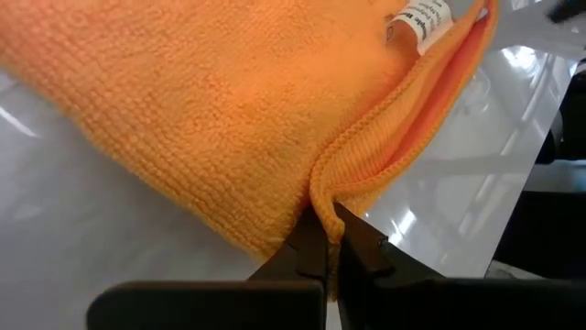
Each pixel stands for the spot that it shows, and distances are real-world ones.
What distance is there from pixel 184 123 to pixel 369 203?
0.078 meters

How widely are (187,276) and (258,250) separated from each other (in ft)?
0.078

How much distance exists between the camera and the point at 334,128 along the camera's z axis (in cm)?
12.0

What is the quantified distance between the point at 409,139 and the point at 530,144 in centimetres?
15.9

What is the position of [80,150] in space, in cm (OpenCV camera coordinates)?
(-5.8, -0.5, 7.9)

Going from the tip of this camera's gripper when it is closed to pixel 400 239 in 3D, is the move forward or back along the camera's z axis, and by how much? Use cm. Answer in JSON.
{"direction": "forward", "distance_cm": 3.7}

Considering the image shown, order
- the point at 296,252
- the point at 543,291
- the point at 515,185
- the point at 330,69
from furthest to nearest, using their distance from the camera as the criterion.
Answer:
1. the point at 515,185
2. the point at 330,69
3. the point at 296,252
4. the point at 543,291

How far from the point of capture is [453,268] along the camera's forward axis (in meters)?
0.173

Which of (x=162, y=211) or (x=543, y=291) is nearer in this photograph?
(x=543, y=291)

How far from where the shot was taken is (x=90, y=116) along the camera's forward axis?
0.079m

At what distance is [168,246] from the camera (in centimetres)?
9.1

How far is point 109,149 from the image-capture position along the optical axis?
0.264 ft

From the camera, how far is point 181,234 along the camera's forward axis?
9.3 cm

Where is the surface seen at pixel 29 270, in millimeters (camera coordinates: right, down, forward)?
(-65, 25, 72)

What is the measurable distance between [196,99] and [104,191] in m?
0.038

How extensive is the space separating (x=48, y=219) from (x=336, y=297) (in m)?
0.079

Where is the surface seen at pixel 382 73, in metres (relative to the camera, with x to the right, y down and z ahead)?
(0.040, -0.044, 0.137)

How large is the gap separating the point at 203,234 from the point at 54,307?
41mm

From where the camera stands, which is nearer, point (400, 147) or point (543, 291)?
point (543, 291)

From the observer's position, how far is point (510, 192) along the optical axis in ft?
0.694

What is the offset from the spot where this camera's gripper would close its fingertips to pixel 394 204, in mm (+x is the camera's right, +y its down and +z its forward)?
(38, -1, 34)

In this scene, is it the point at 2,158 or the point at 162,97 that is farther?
the point at 162,97

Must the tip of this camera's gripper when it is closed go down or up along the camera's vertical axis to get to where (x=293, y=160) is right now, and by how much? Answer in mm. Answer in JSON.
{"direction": "up", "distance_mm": 22}

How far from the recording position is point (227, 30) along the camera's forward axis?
0.104 metres

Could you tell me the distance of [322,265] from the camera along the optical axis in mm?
63

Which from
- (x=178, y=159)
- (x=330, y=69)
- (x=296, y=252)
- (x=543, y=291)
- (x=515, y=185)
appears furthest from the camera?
(x=515, y=185)

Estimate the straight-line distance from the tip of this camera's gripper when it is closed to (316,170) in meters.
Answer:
0.018
